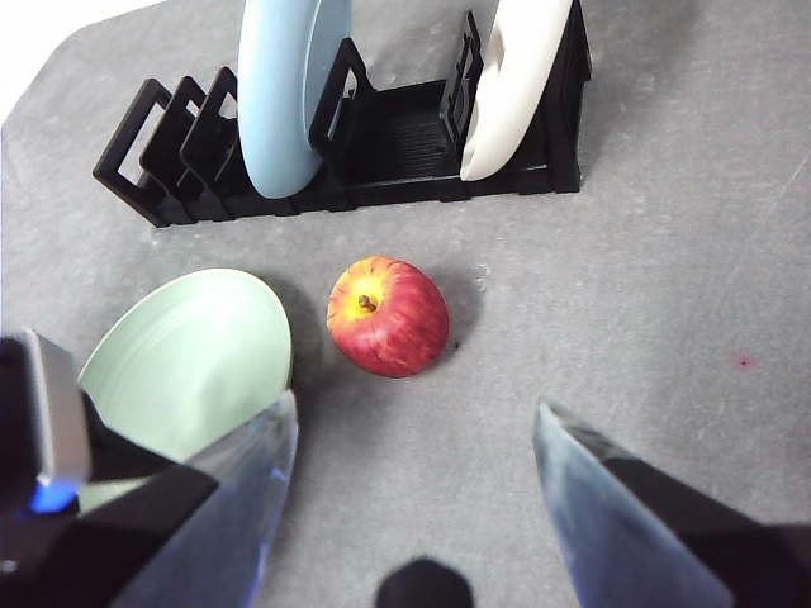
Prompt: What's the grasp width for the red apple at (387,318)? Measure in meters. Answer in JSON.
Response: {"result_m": 0.076}

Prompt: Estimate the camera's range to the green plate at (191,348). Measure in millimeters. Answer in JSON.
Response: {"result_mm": 454}

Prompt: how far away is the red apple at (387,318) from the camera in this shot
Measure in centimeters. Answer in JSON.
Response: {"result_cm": 31.9}

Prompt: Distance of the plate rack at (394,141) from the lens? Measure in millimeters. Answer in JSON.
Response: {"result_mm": 472}

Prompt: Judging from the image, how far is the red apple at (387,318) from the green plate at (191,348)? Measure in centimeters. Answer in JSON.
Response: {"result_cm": 21.2}

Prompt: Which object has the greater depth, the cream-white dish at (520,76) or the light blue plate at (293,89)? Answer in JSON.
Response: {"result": "light blue plate"}

